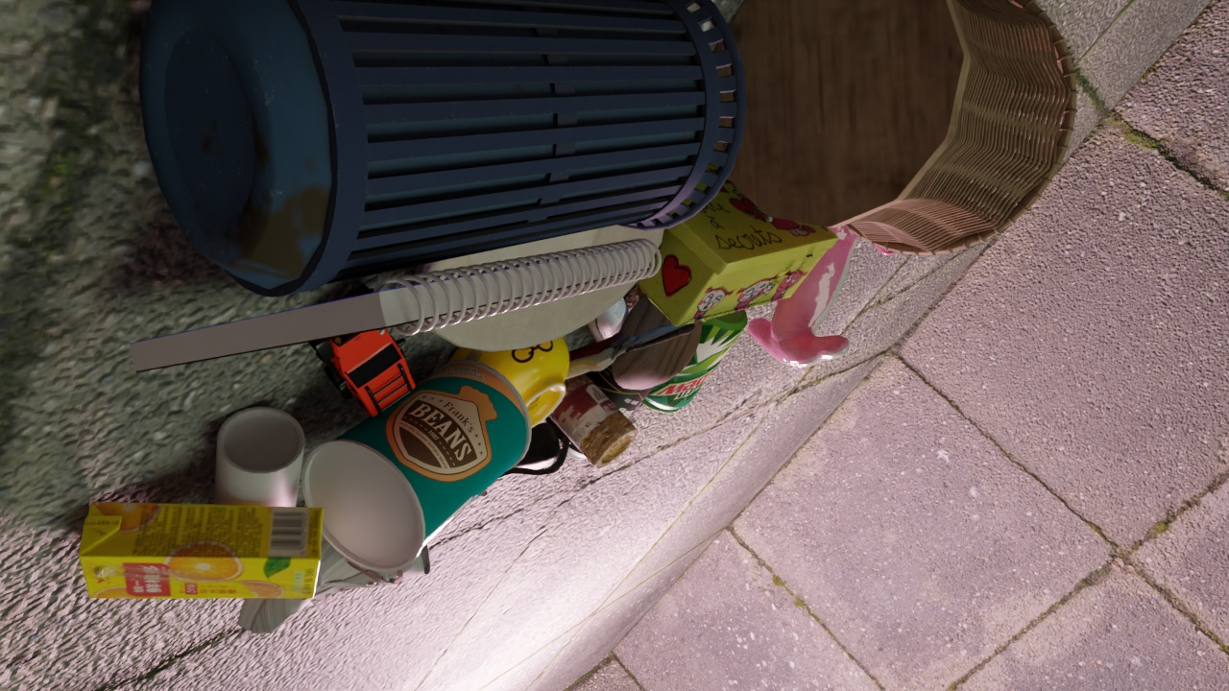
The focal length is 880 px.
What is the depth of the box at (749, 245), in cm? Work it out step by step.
Opposite edges: (639, 286), (836, 235)
Actual span ≈ 17.4 cm
Span in the image = √((836 - 639)² + (286 - 235)²) = 203 px
Distance = focal length × actual span / span in the image = 880 × 17.4 / 203 = 75.4 cm
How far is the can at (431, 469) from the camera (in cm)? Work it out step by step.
Opposite edges: (325, 543), (500, 374)
Actual span ≈ 17.8 cm
Span in the image = √((500 - 325)² + (543 - 374)²) = 243 px
Distance = focal length × actual span / span in the image = 880 × 17.8 / 243 = 64.5 cm
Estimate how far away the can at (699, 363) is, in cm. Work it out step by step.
Opposite edges: (738, 311), (660, 411)
Actual span ≈ 14.2 cm
Span in the image = √((738 - 660)² + (411 - 311)²) = 127 px
Distance = focal length × actual span / span in the image = 880 × 14.2 / 127 = 98.4 cm
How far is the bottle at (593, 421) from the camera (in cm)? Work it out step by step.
Opposite edges: (567, 382), (628, 446)
Actual span ≈ 8.7 cm
Span in the image = √((628 - 567)² + (446 - 382)²) = 88 px
Distance = focal length × actual span / span in the image = 880 × 8.7 / 88 = 87.0 cm
